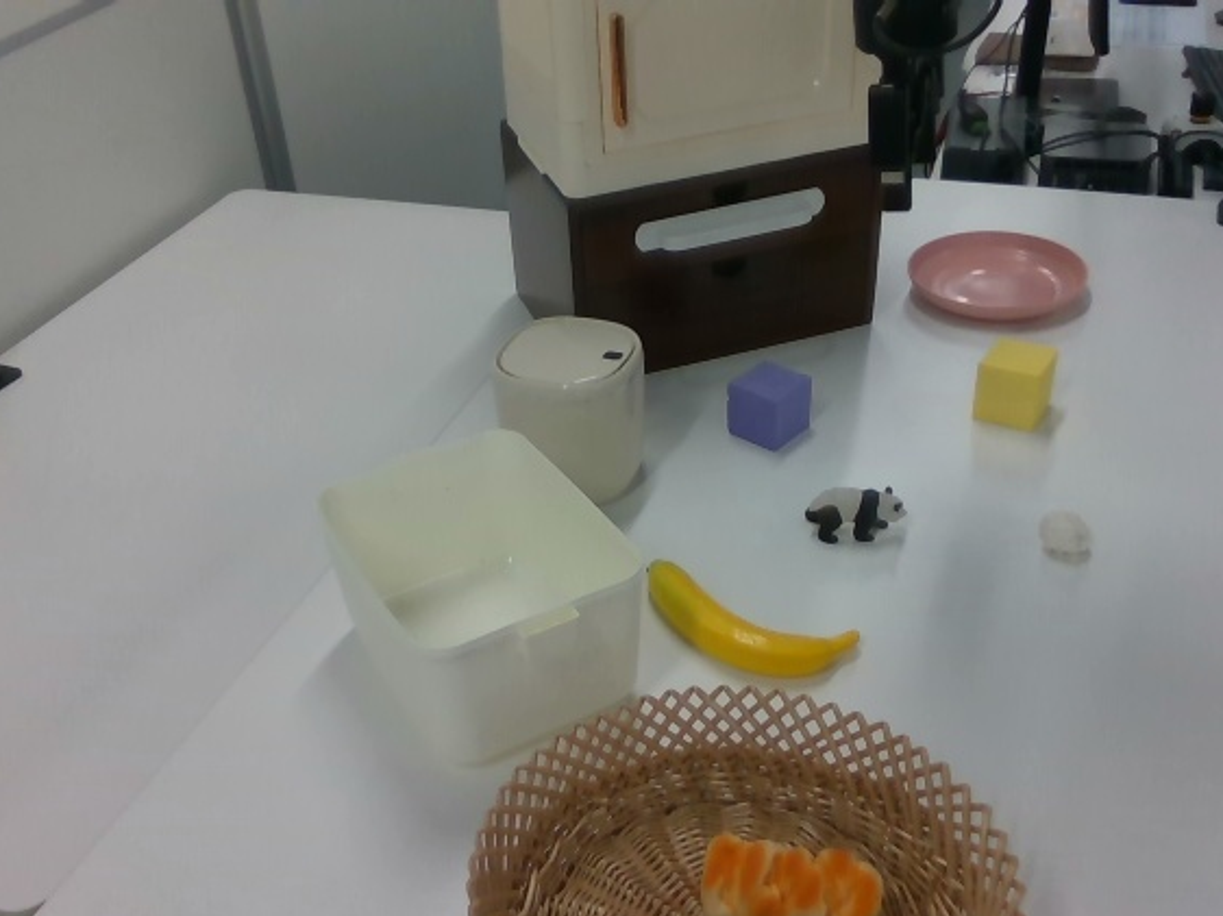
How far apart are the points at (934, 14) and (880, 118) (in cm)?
8.0
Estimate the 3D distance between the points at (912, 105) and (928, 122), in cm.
8.3
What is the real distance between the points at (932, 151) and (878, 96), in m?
0.14
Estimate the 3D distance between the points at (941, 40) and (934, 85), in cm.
6.3
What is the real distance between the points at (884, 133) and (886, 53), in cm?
5.8
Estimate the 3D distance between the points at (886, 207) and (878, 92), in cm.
9.5
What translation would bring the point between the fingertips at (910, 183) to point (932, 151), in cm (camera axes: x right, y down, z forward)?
2.3, -3.2, 2.2
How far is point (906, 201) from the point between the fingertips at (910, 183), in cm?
5.1
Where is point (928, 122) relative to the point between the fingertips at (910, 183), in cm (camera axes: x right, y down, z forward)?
1.6, -5.1, 0.9
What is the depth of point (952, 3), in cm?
95.5
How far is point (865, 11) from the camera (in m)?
0.96
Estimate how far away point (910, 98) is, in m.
0.98
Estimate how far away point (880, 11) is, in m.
0.95
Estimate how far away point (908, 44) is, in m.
0.96
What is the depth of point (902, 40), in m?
0.96
